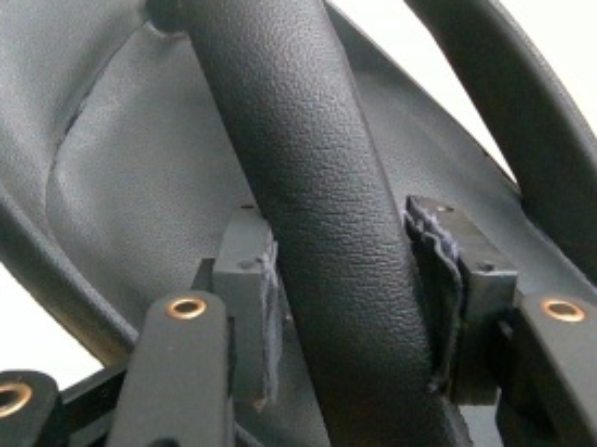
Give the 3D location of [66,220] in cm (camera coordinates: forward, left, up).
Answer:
(11.0, 5.4, 0.1)

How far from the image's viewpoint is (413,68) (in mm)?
170

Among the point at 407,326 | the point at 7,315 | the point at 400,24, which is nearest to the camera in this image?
the point at 407,326

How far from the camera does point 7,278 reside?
11.1cm

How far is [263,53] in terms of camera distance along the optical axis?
2.96 inches

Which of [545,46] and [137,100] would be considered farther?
[545,46]

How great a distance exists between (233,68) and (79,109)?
0.065m

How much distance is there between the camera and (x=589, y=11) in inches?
8.51

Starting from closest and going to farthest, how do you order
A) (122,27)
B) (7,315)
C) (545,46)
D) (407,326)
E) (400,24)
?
(407,326) < (7,315) < (122,27) < (400,24) < (545,46)

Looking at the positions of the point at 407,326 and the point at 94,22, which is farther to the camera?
the point at 94,22

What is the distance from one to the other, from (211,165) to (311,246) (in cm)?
6.0

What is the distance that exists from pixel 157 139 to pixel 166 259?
0.033 metres

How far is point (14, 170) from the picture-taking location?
0.337ft

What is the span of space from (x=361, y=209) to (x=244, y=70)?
2.9 cm

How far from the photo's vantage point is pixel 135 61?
0.130m

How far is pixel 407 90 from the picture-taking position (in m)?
0.143

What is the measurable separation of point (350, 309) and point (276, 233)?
17 millimetres

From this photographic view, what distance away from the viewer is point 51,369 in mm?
107

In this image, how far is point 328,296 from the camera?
76 millimetres

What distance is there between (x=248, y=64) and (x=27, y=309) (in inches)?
3.15

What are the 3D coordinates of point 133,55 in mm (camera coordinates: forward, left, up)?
(131, 46, 47)

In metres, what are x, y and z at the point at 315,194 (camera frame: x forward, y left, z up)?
(0.075, -0.003, 0.005)

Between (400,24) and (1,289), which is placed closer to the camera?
(1,289)
